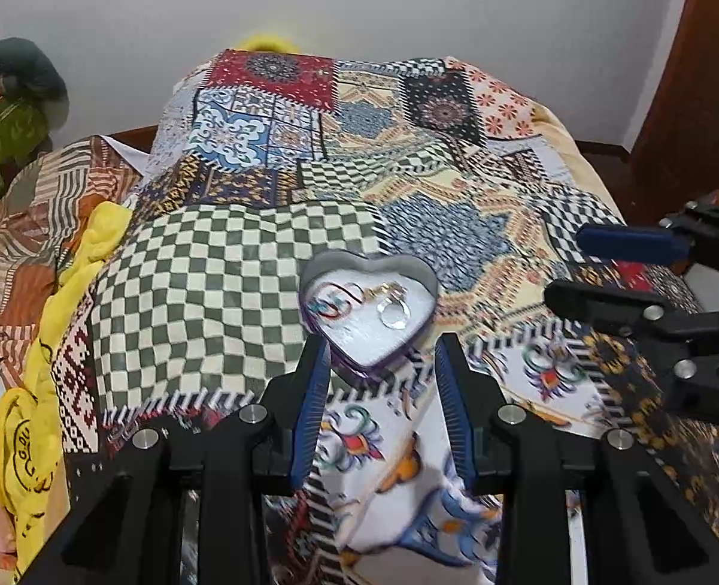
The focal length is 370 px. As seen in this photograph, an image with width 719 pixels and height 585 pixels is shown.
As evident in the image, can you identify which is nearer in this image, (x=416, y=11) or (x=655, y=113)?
(x=416, y=11)

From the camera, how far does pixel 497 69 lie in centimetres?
133.1

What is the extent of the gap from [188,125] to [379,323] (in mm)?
425

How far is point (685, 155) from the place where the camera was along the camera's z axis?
1.212 m

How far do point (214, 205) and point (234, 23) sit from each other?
1.170 metres

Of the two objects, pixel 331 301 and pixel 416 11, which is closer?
pixel 331 301

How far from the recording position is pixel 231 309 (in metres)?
0.266

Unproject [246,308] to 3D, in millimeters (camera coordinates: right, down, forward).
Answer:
(-86, 13, 271)

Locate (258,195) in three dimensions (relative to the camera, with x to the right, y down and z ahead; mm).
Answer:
(-105, -97, 360)

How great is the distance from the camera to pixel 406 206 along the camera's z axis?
13.50 inches

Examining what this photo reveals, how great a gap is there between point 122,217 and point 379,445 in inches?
18.61

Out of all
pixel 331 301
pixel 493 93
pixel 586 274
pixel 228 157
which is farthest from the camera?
pixel 493 93

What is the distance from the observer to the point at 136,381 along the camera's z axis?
0.761 feet

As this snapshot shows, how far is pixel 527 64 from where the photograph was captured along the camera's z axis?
1314mm

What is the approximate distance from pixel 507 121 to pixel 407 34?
2.845 ft

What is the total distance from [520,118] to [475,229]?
46.1 cm

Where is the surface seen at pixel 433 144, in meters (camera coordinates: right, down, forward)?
(0.100, -0.201, 0.466)

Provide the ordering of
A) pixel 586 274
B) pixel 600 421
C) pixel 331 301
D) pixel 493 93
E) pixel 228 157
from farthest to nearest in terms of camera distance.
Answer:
pixel 493 93
pixel 228 157
pixel 586 274
pixel 331 301
pixel 600 421

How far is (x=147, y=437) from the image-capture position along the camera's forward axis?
0.070 metres

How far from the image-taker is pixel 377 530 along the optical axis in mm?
167

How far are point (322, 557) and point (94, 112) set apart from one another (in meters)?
1.706

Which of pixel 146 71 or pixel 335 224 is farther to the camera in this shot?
pixel 146 71

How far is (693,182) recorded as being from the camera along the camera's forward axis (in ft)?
3.880
